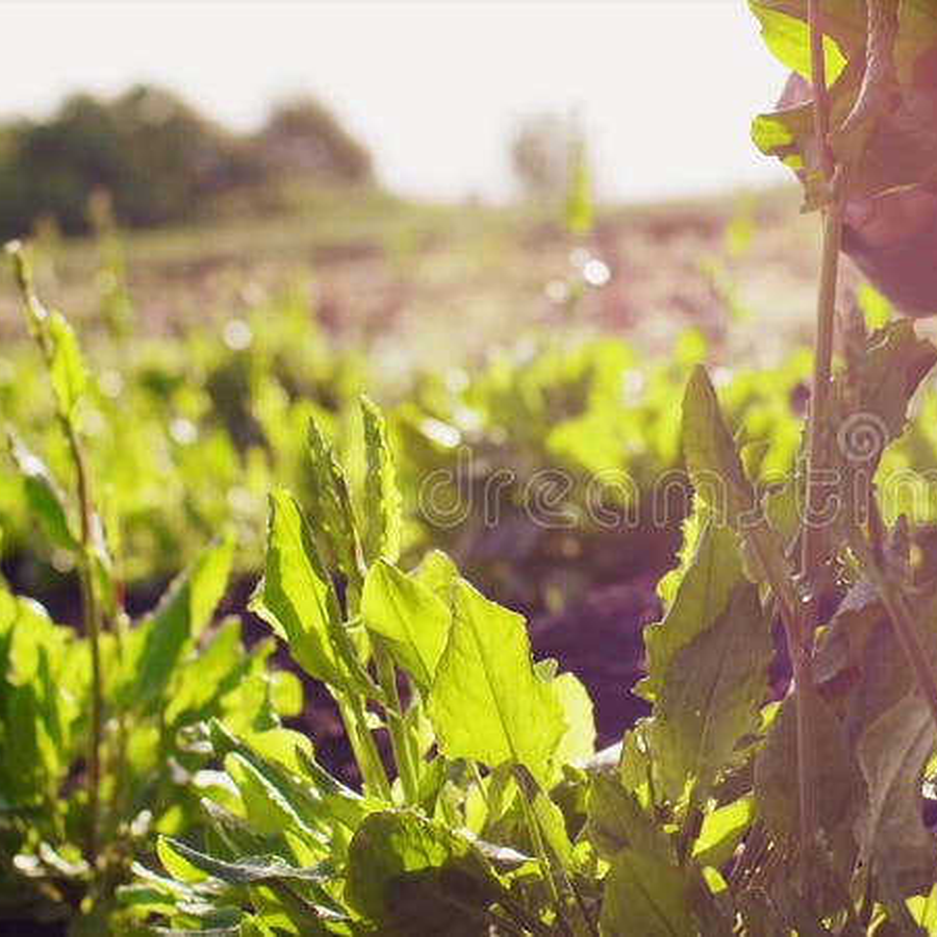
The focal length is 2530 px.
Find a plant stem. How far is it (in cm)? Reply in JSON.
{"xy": [84, 559], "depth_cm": 173.2}
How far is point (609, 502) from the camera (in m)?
2.679
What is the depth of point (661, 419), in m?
2.712
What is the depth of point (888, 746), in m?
1.351
